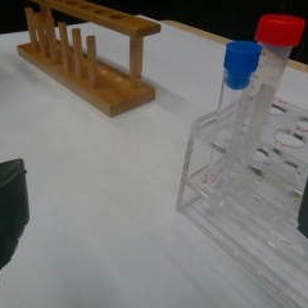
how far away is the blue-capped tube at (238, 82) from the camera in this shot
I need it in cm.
13.9 cm
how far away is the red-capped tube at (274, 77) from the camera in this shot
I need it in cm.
14.9 cm
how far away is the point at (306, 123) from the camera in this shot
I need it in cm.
17.7 cm
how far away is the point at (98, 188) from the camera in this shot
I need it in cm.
21.4 cm
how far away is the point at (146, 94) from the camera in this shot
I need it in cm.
31.8 cm
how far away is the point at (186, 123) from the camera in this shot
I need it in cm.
29.8 cm
